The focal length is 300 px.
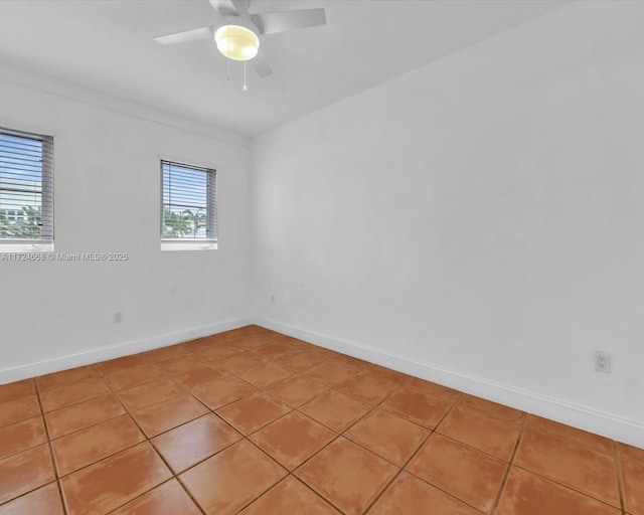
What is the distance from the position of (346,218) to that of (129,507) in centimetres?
266

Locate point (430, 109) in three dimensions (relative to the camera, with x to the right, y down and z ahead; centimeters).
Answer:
(92, -126, 255)

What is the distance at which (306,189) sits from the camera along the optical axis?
361 cm

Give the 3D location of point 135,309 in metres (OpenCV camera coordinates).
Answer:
(-2.05, 0.57, 3.30)

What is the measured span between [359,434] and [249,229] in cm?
319

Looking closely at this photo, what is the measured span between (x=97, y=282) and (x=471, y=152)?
368cm

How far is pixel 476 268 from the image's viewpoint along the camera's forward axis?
2.35 m

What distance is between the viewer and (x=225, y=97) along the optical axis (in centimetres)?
309

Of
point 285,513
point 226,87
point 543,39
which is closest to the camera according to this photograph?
point 285,513

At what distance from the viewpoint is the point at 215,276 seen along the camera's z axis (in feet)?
13.2

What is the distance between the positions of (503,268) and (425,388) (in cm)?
115

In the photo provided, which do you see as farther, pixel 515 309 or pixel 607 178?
pixel 515 309

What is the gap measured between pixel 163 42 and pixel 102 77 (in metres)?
1.34

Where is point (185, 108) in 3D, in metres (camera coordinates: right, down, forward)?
(-1.52, -1.66, 3.34)

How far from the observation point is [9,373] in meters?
2.56

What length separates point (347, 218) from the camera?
10.5 feet

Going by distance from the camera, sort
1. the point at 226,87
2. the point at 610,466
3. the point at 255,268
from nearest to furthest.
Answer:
the point at 610,466 < the point at 226,87 < the point at 255,268

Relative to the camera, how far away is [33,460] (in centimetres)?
165

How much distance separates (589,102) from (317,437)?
271 centimetres

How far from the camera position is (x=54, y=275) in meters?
2.80

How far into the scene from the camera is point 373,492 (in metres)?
1.46

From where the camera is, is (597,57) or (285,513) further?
(597,57)

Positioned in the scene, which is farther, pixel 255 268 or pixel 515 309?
pixel 255 268
